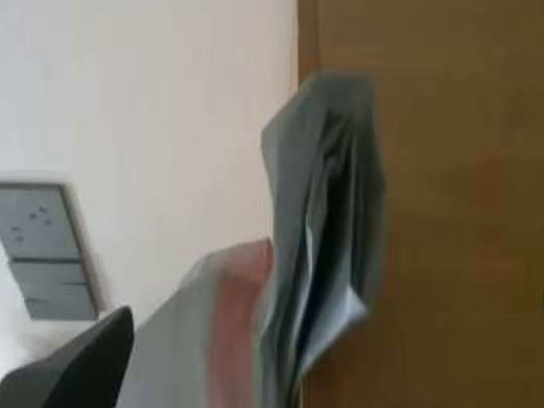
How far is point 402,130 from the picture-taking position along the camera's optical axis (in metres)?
0.266

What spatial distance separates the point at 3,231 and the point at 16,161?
0.086 m

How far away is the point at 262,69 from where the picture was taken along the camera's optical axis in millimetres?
460

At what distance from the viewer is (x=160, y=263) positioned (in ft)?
1.966

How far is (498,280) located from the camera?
21.3cm

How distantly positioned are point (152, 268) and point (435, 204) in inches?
16.92

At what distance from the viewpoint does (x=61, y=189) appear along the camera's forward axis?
1.781 ft

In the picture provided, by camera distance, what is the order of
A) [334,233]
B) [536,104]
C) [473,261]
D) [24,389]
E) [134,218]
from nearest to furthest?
[24,389]
[334,233]
[473,261]
[536,104]
[134,218]

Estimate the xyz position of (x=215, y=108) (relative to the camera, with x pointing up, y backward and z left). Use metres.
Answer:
(0.066, -0.484, 0.051)

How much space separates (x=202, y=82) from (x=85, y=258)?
23.6cm

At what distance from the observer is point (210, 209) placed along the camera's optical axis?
55.2cm

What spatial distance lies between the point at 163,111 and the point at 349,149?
1.173 ft

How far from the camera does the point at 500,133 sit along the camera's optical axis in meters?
0.268

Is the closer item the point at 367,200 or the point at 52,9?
the point at 367,200

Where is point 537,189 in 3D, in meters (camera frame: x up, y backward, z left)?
(0.006, -0.245, -0.131)

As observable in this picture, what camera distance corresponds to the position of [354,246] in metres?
0.150

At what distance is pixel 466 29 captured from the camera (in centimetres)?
32.2

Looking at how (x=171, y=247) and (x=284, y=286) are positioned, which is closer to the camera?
(x=284, y=286)

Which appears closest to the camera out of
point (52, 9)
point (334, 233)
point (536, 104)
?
point (334, 233)

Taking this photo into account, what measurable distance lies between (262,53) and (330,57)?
0.536 ft

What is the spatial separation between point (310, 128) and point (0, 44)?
39.4 centimetres

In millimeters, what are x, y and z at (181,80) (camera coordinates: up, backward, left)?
(82, -470, 80)

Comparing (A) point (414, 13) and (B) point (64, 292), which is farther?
(B) point (64, 292)
